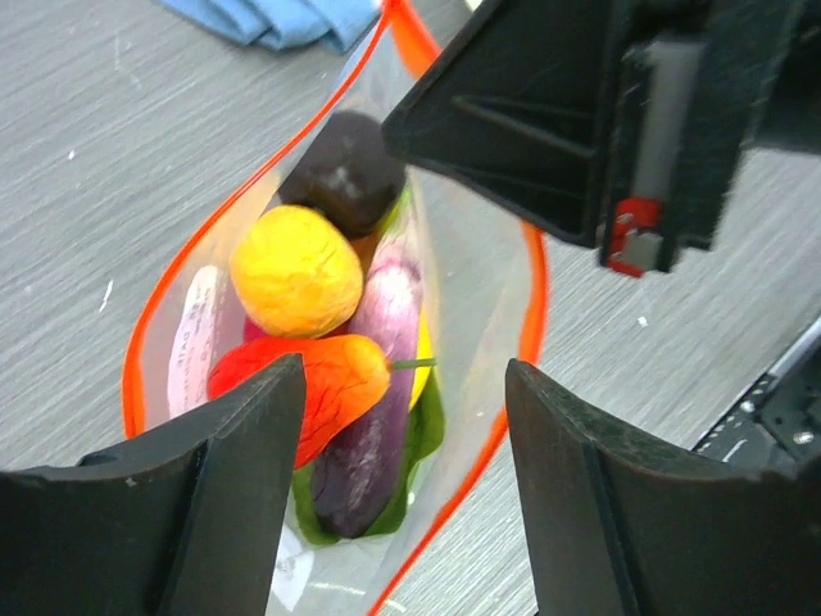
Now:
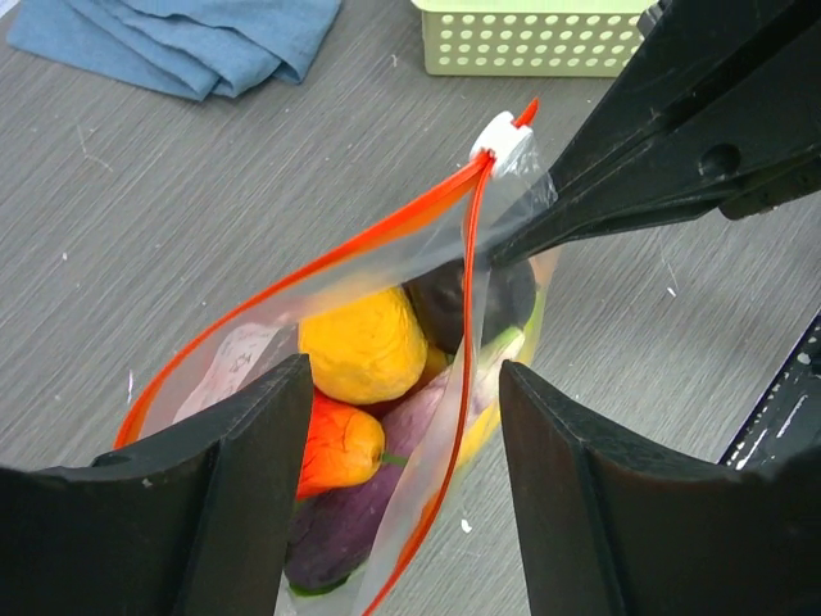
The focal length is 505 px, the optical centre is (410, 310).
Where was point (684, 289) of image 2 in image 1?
[654, 321]
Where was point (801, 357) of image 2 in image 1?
[746, 404]
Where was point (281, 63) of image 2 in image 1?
[329, 31]
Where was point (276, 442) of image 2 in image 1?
on the gripper
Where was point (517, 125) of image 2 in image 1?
moved
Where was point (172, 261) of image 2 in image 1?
[180, 185]
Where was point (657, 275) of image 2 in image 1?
[633, 303]
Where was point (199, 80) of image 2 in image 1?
[249, 23]
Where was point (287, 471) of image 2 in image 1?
on the gripper
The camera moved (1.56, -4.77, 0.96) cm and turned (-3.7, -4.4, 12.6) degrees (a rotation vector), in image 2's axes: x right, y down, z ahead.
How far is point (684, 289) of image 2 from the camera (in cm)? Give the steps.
In image 1: (654, 321)
Lens distortion: small
Without the rotation = (654, 321) rotated by (3.7, 4.4, -12.6) degrees = (697, 228)
Parallax in y = 228 − 289 = -61 px
Pixels from centre = 228 − 310 = -82 px
Depth = (focal length × move down − pixels from centre × move ahead) / parallax = (505 × (-4.77) − (-82) × 0.96) / (-61) = (-2408.85 − (-78.72)) / (-61) = -2330.13 / (-61) = 38.2 cm
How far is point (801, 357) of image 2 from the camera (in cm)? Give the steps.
In image 1: (746, 404)
Lens distortion: small
Without the rotation = (746, 404) rotated by (3.7, 4.4, -12.6) degrees = (813, 292)
Parallax in y = 292 − 357 = -65 px
Pixels from centre = 292 − 310 = -18 px
Depth = (focal length × move down − pixels from centre × move ahead) / parallax = (505 × (-4.77) − (-18) × 0.96) / (-65) = (-2408.85 − (-17.28)) / (-65) = -2391.57 / (-65) = 36.8 cm
